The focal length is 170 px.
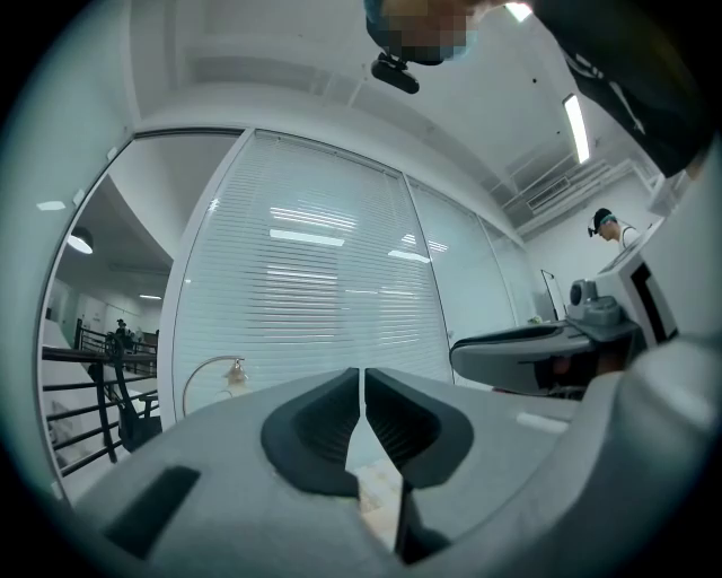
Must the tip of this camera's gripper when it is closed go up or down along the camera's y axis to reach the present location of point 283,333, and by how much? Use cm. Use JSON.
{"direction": "down", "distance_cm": 10.1}

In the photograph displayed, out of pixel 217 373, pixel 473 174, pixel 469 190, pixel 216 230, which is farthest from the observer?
pixel 473 174

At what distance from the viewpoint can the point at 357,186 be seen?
3.014ft

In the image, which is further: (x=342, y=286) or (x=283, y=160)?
(x=283, y=160)

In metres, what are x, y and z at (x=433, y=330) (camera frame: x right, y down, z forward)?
(0.358, 0.220, 0.793)

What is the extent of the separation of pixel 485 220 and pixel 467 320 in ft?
5.138

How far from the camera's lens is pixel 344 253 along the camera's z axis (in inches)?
28.34

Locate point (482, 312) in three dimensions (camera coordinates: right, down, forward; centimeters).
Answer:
(83.3, 18.2, 102.8)

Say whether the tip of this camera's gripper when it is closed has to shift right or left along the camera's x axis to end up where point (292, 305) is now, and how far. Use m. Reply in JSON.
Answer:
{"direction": "left", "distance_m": 0.243}

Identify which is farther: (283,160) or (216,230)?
(283,160)

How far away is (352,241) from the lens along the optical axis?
0.762 metres

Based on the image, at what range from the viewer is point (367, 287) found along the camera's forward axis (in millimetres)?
710

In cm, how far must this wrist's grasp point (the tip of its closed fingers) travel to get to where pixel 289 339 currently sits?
48.6

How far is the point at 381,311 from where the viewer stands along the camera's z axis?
703 millimetres

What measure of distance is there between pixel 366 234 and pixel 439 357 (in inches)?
27.72

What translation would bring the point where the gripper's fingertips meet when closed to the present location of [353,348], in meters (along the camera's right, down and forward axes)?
(-0.037, 0.174, 0.489)

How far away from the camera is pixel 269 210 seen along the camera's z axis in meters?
0.629

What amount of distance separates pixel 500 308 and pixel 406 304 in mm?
1032

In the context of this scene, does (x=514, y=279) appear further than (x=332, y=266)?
Yes

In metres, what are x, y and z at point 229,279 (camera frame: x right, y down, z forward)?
(-0.438, -0.021, 0.484)

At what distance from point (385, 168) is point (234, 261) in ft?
3.816

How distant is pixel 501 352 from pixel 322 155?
1.230 m

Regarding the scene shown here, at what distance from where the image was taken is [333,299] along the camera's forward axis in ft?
2.060

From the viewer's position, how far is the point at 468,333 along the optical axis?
0.888 m

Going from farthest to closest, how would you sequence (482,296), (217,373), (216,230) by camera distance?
(482,296)
(216,230)
(217,373)

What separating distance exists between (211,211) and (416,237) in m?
1.031

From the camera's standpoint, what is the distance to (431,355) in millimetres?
738
